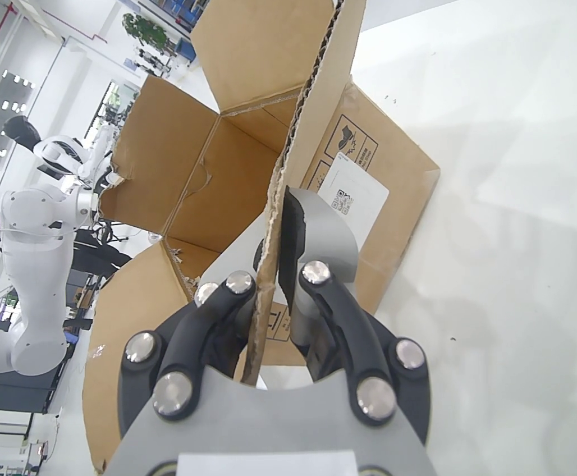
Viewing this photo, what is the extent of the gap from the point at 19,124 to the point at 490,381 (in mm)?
2495

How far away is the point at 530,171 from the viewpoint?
0.22 m

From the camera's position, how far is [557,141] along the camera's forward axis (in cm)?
20.8

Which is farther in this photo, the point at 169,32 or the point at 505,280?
the point at 169,32

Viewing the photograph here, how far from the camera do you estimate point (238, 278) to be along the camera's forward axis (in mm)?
86

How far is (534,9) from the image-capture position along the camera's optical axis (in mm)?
240

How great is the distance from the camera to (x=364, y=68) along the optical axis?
428 millimetres

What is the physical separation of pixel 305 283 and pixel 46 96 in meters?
7.85

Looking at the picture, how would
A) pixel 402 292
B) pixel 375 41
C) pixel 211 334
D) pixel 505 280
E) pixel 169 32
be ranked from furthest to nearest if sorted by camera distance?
pixel 169 32, pixel 375 41, pixel 402 292, pixel 505 280, pixel 211 334

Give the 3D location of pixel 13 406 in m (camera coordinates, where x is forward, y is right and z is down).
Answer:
(3.866, -4.190, 2.605)

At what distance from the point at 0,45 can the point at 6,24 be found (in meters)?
0.47

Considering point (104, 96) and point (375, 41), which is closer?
point (375, 41)

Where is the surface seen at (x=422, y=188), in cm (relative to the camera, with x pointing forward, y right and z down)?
(26.6, 13.3, -4.8)

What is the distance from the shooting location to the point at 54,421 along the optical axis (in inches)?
154.20

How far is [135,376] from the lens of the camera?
0.215ft

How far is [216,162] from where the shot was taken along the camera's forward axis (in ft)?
1.45

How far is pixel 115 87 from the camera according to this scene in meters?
5.57

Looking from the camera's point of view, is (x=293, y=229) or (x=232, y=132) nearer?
(x=293, y=229)

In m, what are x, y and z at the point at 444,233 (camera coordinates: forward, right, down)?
(0.263, 0.152, -0.004)

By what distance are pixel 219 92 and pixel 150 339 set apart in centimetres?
36.6

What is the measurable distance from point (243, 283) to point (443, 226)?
9.75 inches

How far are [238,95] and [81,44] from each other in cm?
771.1

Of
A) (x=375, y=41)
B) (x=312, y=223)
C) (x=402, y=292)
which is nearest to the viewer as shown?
(x=312, y=223)
